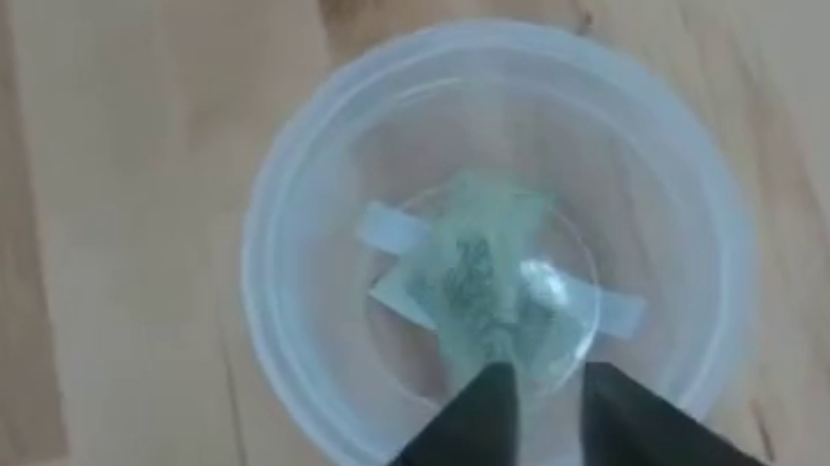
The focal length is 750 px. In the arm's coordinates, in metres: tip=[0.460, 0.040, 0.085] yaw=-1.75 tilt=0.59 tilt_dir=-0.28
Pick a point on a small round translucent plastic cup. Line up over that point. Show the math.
Small round translucent plastic cup: at (291, 305)
Where the gripper would land: (492, 410)
Error right in the image ≈ -0.046 m
Error up in the image ≈ 0.020 m
Image right, in the arm's axes = (cos(yaw), sin(yaw)) = (cos(-1.75), sin(-1.75)) = (-0.178, -0.984)
Image up, in the arm's axes = (-sin(yaw), cos(yaw)) = (0.984, -0.178)
Move = error right * image right + error up * image up = -0.046 * (-0.178, -0.984) + 0.020 * (0.984, -0.178) = (0.028, 0.042) m
New position = tip + move = (0.460, 0.040) + (0.028, 0.042) = (0.488, 0.082) m
Distance to move = sqrt(0.028^2 + 0.042^2) = 0.050 m
Lined up before moving (within 0.02 m)? 0.050 >= 0.02, so no
